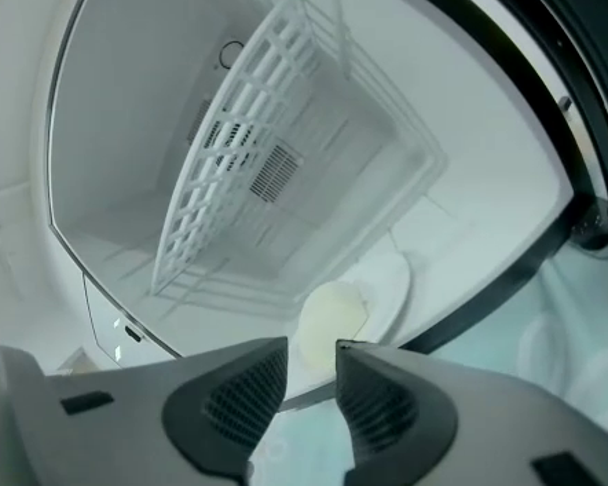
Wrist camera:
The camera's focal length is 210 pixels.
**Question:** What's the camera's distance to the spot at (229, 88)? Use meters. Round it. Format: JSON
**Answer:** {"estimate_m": 0.12}

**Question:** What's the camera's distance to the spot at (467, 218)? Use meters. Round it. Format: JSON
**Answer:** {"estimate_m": 0.13}

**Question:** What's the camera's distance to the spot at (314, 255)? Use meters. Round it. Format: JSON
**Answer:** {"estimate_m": 0.35}

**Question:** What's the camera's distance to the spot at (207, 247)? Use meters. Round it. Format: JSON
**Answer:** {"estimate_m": 0.34}

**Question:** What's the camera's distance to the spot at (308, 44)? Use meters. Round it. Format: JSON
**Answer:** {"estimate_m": 0.15}

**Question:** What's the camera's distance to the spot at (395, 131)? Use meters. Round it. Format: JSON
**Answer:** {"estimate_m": 0.24}

